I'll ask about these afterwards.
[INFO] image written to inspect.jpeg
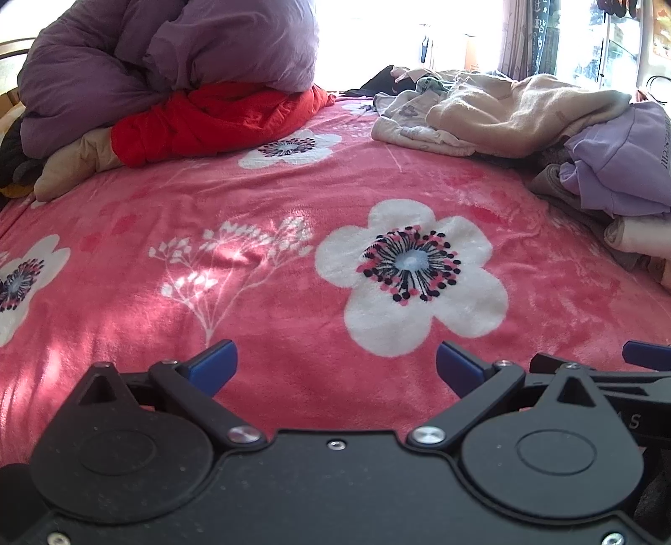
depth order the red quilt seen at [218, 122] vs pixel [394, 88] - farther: Pixel [394, 88].
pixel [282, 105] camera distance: 65.4 cm.
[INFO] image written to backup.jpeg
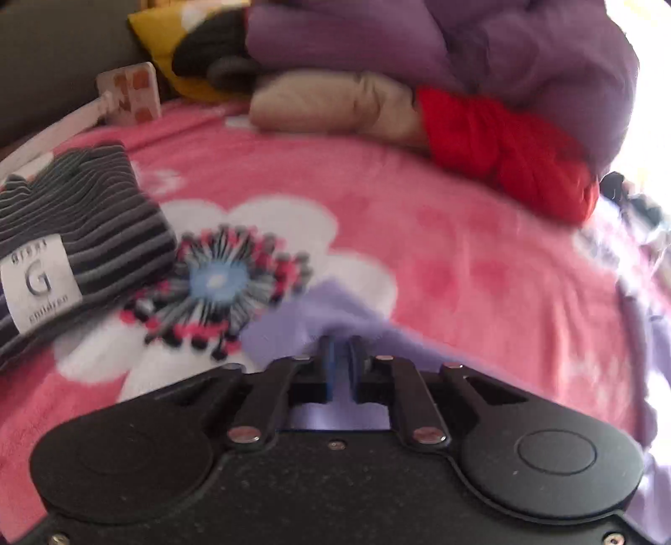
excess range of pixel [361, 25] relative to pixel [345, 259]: 11.1 cm.
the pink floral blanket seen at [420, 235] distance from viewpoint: 28.1 cm.
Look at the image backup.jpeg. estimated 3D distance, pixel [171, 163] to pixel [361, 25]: 32.2 cm.
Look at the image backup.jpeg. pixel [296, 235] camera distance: 24.6 cm.
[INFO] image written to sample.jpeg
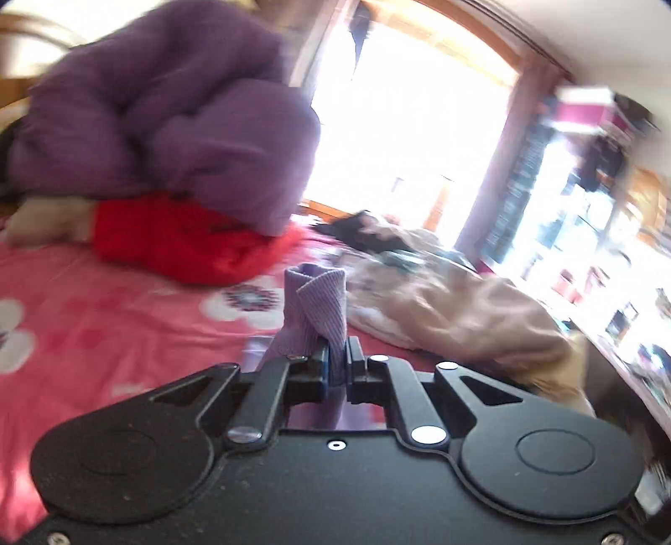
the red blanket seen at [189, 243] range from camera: 59.8 cm.
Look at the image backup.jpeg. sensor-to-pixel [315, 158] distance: 37.2 cm.
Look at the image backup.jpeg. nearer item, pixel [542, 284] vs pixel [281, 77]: Pixel [542, 284].
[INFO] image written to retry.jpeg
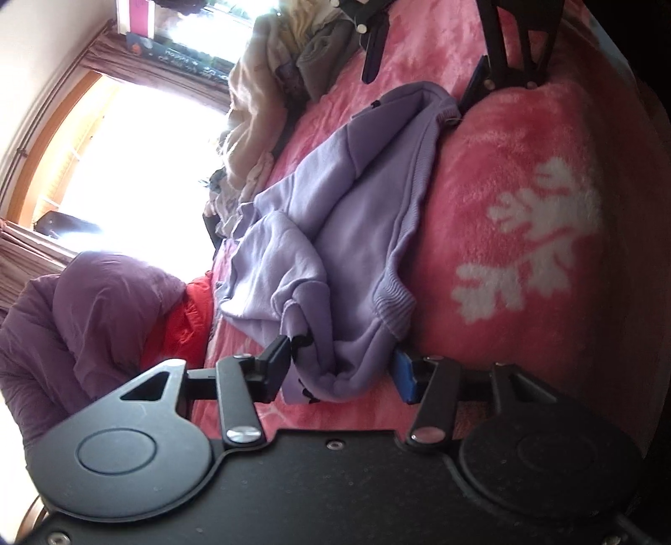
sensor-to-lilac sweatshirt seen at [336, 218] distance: 25.2 cm.
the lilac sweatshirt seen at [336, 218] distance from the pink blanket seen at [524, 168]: 15.7 cm.
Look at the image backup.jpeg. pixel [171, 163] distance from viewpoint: 31.3 cm.
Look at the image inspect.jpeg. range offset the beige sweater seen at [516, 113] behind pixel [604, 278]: 16.9 cm.
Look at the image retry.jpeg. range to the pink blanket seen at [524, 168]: 12.5 cm.
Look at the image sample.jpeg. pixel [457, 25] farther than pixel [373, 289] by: 93.3 cm.
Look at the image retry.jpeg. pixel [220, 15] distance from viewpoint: 143.0 cm.
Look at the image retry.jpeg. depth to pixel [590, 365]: 8.4 cm.
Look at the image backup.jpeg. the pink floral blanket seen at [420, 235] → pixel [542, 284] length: 13.7 cm.
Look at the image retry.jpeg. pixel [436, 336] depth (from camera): 13.3 cm.
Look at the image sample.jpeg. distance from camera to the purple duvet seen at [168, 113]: 57.9 cm.
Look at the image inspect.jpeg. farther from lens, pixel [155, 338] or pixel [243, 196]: Pixel [243, 196].
